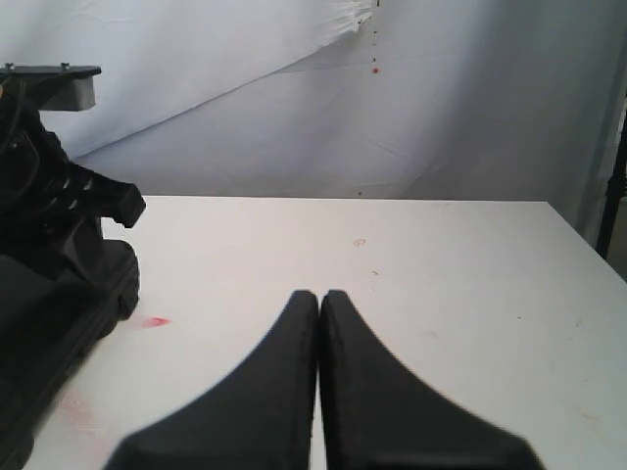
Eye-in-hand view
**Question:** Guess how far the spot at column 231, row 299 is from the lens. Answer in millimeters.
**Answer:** 486 mm

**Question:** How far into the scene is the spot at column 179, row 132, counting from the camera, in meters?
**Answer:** 0.945 m

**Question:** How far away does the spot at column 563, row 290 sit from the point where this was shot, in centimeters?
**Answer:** 50.2 cm

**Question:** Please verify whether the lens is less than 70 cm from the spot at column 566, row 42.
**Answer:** no

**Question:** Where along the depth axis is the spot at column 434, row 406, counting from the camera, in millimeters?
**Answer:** 67 mm

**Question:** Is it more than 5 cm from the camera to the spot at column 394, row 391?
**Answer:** yes

